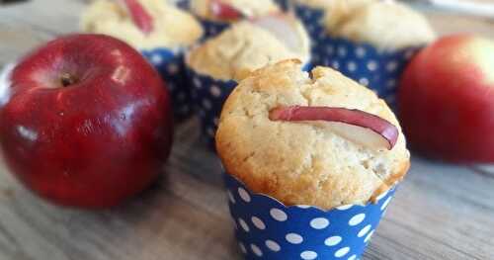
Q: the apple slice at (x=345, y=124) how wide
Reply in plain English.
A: Width-wise, the apple slice at (x=345, y=124) comes in at 1.1 cm.
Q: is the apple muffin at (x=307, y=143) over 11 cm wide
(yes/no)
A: no
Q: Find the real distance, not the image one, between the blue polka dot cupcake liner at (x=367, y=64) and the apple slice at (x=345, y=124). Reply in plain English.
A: From the blue polka dot cupcake liner at (x=367, y=64) to the apple slice at (x=345, y=124) it is 12.2 cm.
